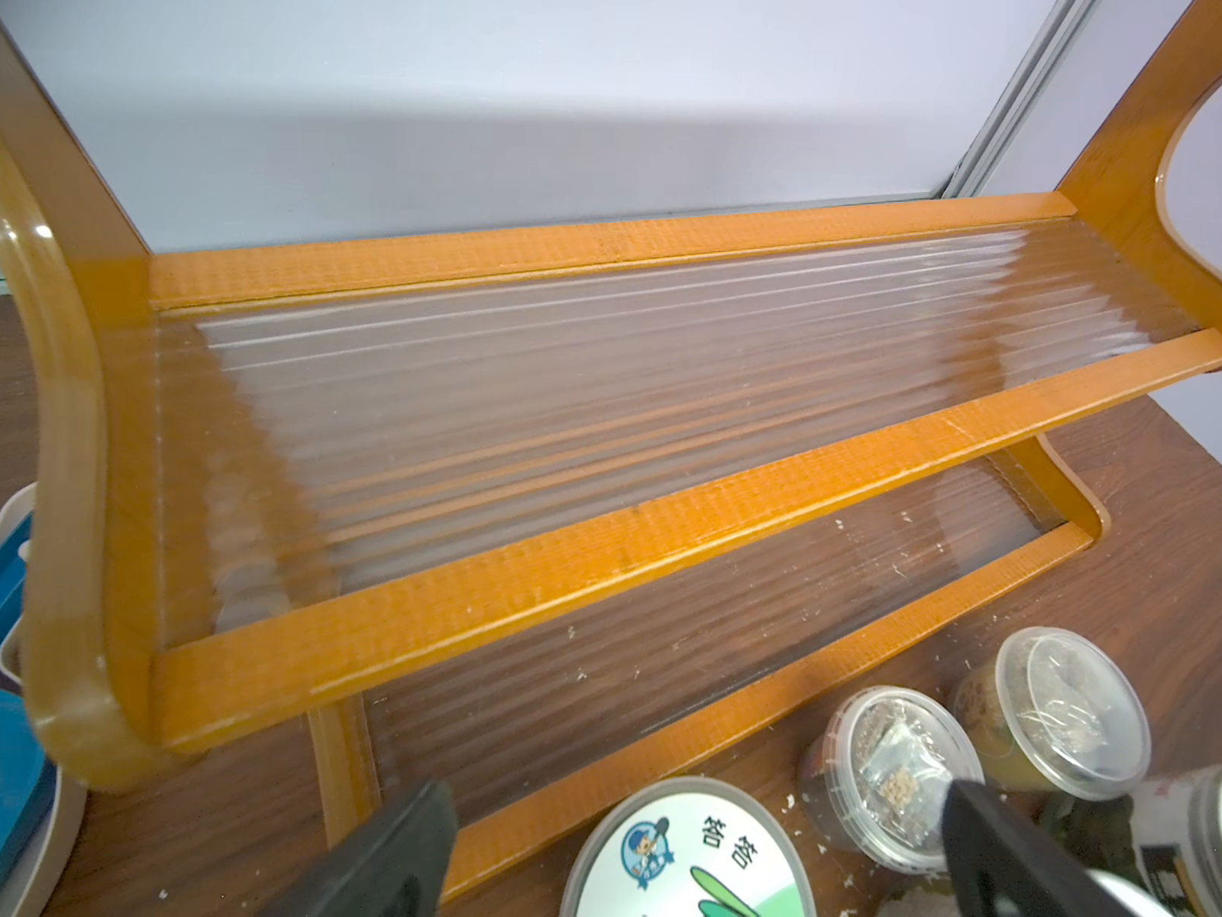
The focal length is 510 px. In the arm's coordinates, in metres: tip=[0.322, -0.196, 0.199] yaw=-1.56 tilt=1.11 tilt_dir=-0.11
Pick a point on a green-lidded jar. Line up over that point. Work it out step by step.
Green-lidded jar: at (694, 865)
Where the gripper would land: (626, 824)
Error right in the picture ~ 0.023 m
Error up in the picture ~ -0.010 m
Picture right, in the arm's axes = (cos(yaw), sin(yaw)) = (cos(-1.56), sin(-1.56)) = (0.011, -1.000)
Picture up, in the arm's axes = (-sin(yaw), cos(yaw)) = (1.000, 0.011)
Move = error right * picture right + error up * picture up = 0.023 * (0.011, -1.000) + (-0.010) * (1.000, 0.011) = (-0.010, -0.023) m
Target = tip + move = (0.322, -0.196) + (-0.010, -0.023) = (0.312, -0.219) m
Length of the move = sqrt((-0.010)**2 + (-0.023)**2) = 0.025 m
Already lined up (within 0.02 m)? 0.025 >= 0.02, so no
